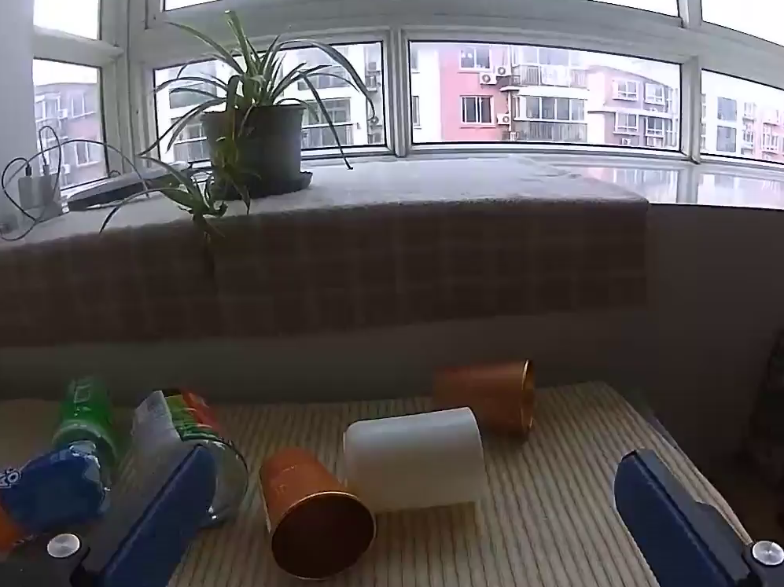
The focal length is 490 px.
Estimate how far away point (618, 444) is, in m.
0.41
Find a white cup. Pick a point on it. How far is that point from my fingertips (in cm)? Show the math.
Where the fingertips would meet: at (413, 436), depth ≈ 12.9 cm
White cup: at (409, 462), depth ≈ 32.2 cm
Ahead = object depth - fingertip depth = 32.2 - 12.9 = 19.3 cm
Right of the fingertips ≈ -0.1 cm
Down from the fingertips ≈ 7.4 cm
Distance = sqrt(ahead^2 + right^2 + down^2) = sqrt(19.3^2 + (-0.1)^2 + 7.4^2) = 20.7 cm
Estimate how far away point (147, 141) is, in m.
1.11
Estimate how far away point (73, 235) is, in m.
0.46
